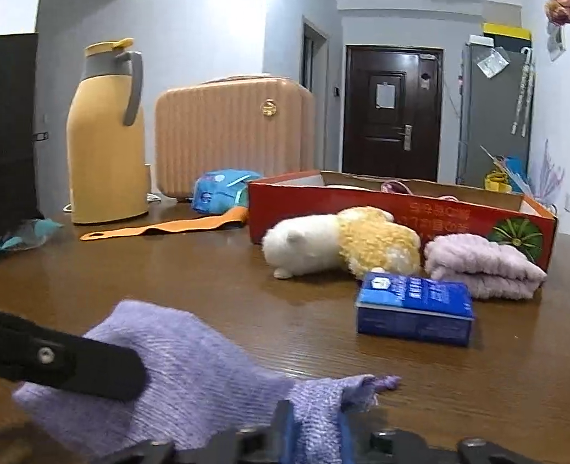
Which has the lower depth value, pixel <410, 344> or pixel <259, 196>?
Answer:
pixel <410, 344>
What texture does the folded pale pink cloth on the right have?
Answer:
It has a soft, fluffy texture with chunky ridges.
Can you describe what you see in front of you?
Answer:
I see a brown tabletop with a purple cloth close to my gripper, a small blue packet, a white and yellow plush toy, a folded pink cloth, a red box, and a yellow jug, with a suitcase and a dark door behind them.
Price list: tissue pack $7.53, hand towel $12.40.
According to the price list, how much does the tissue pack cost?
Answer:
The tissue pack costs $7.53.
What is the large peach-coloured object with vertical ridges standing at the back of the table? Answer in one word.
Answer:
Suitcase
